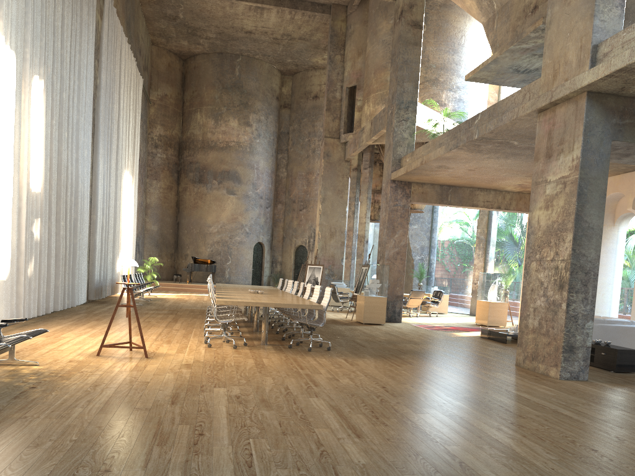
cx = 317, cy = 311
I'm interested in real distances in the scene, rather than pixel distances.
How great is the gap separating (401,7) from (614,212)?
7622mm

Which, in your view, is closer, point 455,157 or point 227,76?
point 455,157

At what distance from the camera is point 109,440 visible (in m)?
3.80

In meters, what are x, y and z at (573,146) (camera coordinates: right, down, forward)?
(3.47, -2.24, 7.39)

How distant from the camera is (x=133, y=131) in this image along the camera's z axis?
20.6 m

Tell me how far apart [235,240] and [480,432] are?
2377cm

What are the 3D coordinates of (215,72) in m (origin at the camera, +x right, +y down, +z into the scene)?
(-4.97, -11.66, 26.53)

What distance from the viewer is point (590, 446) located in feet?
14.4

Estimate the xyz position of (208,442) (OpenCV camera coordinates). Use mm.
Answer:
(-781, 936, 3887)

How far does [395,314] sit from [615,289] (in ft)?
84.6

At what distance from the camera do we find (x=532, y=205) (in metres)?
8.28

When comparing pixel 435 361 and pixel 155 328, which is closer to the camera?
pixel 435 361

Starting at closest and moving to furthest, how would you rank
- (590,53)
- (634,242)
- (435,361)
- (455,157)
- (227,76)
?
(590,53) < (435,361) < (455,157) < (227,76) < (634,242)

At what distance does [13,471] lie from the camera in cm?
315

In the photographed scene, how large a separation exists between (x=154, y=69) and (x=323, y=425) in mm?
26252

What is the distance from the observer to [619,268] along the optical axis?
34.8 meters

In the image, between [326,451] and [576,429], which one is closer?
[326,451]

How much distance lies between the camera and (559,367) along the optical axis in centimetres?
746

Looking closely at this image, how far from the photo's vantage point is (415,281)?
21.8 metres

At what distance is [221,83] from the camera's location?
1045 inches

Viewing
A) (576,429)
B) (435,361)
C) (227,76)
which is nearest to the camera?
(576,429)

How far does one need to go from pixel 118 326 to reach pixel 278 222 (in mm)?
19893

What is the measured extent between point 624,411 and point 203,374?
181 inches
